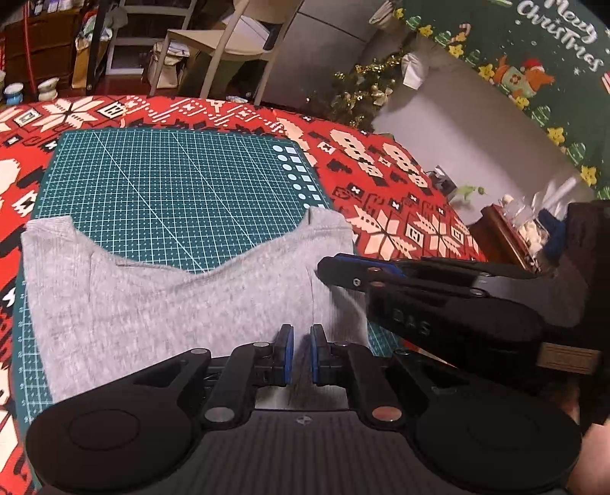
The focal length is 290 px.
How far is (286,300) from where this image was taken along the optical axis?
189 mm

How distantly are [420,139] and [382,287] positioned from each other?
1.404 meters

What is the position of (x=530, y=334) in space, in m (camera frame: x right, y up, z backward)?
(0.089, -0.027, -0.082)

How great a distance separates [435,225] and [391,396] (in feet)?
1.301

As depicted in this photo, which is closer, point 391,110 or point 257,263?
point 257,263

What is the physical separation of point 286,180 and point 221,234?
115 mm

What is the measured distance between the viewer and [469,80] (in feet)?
3.050

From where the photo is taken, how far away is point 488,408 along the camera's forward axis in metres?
0.054

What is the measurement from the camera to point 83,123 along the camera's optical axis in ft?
0.724

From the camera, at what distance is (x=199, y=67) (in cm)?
110.8

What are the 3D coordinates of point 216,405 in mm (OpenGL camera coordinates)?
(-22, -35, -63)

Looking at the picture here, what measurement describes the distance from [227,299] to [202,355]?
3.23 inches

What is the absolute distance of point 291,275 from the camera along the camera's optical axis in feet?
0.670

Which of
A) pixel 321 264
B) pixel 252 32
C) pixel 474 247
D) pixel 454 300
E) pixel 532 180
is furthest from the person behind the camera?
pixel 252 32

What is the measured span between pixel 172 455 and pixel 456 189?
1.343 m

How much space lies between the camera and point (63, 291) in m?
0.116

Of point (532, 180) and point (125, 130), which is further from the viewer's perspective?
point (532, 180)

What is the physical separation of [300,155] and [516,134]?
1061 millimetres

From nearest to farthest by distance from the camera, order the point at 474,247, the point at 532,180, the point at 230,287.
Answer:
the point at 230,287, the point at 474,247, the point at 532,180

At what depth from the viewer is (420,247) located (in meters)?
0.345

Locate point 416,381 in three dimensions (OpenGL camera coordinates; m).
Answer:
(0.032, -0.034, -0.073)

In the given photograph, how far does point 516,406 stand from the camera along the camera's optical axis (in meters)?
0.052

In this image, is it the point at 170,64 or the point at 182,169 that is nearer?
the point at 182,169
